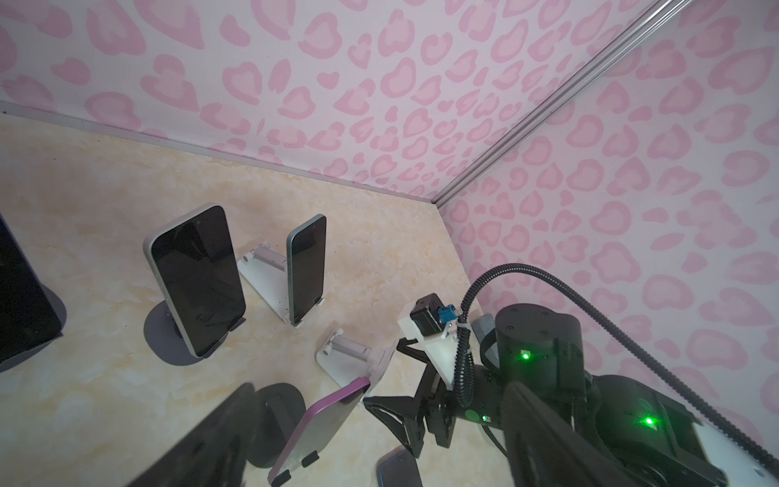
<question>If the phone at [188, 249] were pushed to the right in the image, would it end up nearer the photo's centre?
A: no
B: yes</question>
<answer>B</answer>
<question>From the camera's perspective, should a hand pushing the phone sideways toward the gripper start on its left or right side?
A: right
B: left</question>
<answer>B</answer>
